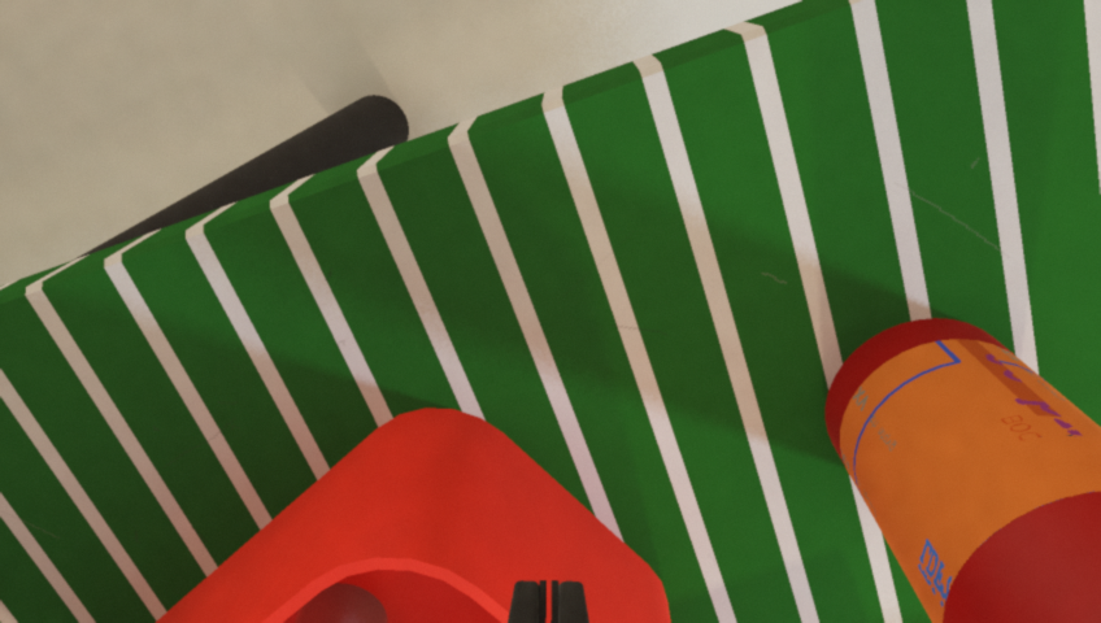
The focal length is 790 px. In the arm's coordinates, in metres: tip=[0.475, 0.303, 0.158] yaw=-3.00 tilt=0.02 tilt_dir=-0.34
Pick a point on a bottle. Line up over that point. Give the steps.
Bottle: at (973, 474)
Going straight down, the gripper lands at: (559, 312)
Gap right in the picture ≈ 0.093 m
Gap up in the picture ≈ -0.008 m
Picture right, in the arm's axes = (cos(yaw), sin(yaw)) = (cos(-3.00), sin(-3.00)) = (-0.990, -0.141)
Picture up, in the arm's axes = (-sin(yaw), cos(yaw)) = (0.141, -0.990)
Move = gap right × picture right + gap up × picture up = 0.093 × (-0.990, -0.141) + (-0.008) × (0.141, -0.990) = (-0.093, -0.005) m
Goal = tip + move = (0.475, 0.303) + (-0.093, -0.005) = (0.382, 0.298) m
Distance to move = √((-0.093)² + (-0.005)²) = 0.093 m
Lined up to begin with (within 0.02 m)? 0.093 ≥ 0.02, so no
